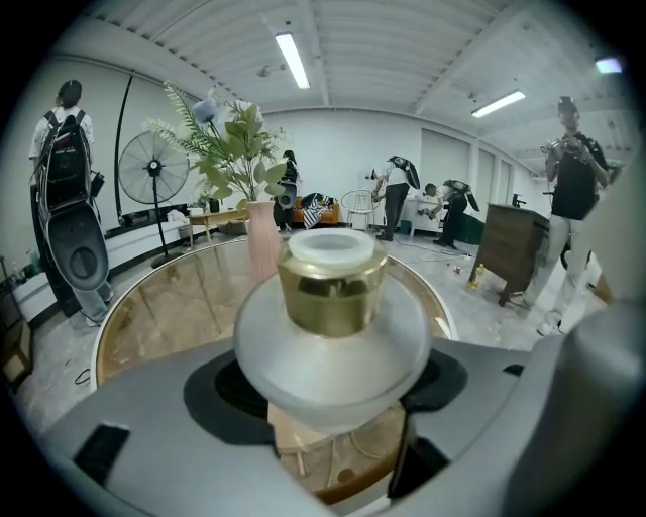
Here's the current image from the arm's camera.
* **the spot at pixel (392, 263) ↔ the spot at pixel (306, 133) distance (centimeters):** 368
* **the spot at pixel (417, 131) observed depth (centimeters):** 256
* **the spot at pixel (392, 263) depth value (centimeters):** 37
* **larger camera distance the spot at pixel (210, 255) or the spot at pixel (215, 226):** spot at pixel (215, 226)
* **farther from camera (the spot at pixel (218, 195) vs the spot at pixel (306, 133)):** spot at pixel (306, 133)
